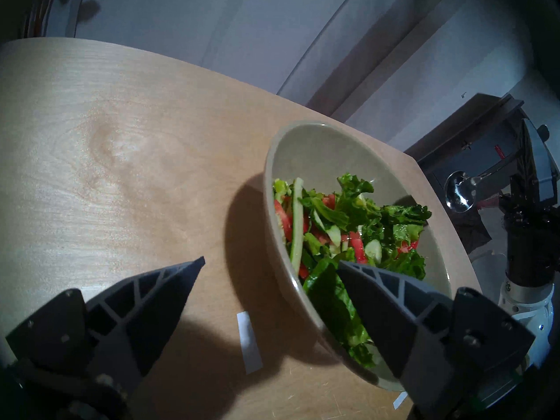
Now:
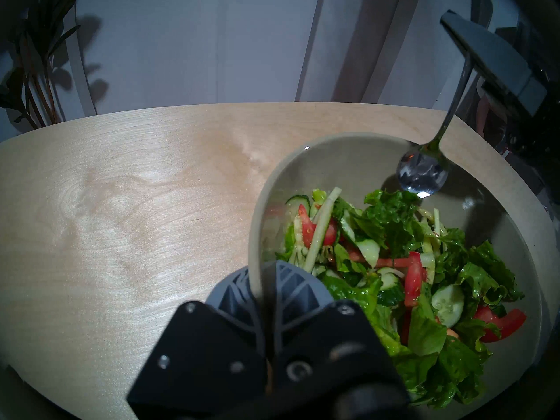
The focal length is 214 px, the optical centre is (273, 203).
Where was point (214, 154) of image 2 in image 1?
[252, 140]
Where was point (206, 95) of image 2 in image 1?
[192, 52]
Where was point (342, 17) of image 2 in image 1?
[347, 35]
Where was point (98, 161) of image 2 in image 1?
[134, 104]
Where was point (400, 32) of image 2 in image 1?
[389, 69]
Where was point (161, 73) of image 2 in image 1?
[156, 14]
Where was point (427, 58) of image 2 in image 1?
[401, 100]
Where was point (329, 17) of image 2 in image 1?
[336, 30]
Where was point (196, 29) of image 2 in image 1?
out of view
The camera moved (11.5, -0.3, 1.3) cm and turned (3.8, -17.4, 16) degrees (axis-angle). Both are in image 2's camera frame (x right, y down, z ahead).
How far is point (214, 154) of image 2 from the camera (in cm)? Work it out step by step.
Match in image 1: (252, 140)
Lens distortion: small
Corrected for the turn = (252, 140) rotated by (-3.8, 17.4, -16) degrees = (302, 154)
Disparity in x = 302 − 214 = 88 px
Pixels from centre = 302 − 273 = 29 px
Depth = (focal length × move right − pixels from centre × move ahead) / disparity = (214 × 11.5 − 29 × 1.3) / 88 = (2461 − 37.7) / 88 = 2423.3 / 88 = 27.5 cm
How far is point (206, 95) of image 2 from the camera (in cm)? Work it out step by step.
Match in image 1: (192, 52)
Lens distortion: too large to triangulate
Depth ≈ 139.3 cm
